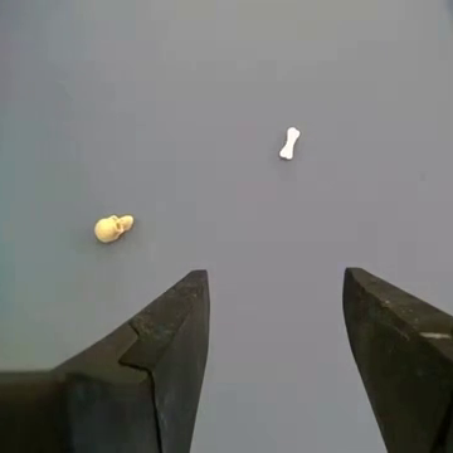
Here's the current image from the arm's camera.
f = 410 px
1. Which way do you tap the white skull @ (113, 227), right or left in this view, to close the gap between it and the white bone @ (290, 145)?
Right.
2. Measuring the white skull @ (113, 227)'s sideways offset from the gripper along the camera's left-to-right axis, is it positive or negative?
Negative.
